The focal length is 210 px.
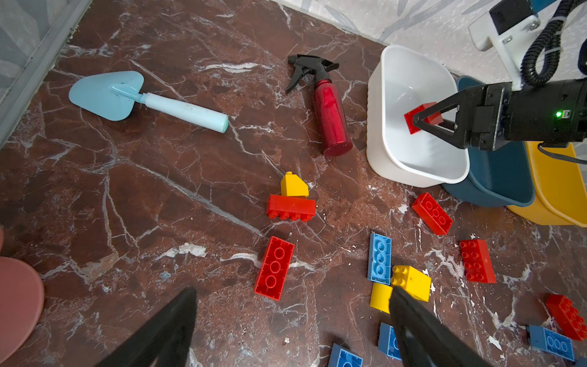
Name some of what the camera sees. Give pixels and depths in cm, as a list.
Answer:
- light-blue trowel [127, 98]: 26.1 cm

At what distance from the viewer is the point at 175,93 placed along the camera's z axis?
1.008 ft

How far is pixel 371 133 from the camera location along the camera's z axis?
345mm

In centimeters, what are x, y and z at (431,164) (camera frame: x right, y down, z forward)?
(26.5, -3.1, 39.1)

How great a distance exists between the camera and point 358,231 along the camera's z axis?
12.80 inches

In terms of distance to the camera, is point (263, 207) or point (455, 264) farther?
point (455, 264)

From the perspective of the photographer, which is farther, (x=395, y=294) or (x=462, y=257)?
(x=462, y=257)

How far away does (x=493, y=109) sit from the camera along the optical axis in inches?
8.64

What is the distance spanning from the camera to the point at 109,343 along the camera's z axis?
209 mm

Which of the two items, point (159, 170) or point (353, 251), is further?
point (353, 251)

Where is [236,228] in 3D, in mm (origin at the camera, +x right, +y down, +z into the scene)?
(-75, 57, 276)

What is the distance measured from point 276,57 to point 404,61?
0.25 metres

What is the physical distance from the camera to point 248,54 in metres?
0.37

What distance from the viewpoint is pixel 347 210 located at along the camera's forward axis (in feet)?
1.08

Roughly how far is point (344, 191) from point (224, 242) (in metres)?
0.20

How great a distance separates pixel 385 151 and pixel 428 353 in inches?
10.65

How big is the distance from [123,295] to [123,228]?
0.07 meters

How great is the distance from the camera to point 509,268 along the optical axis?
0.39 m
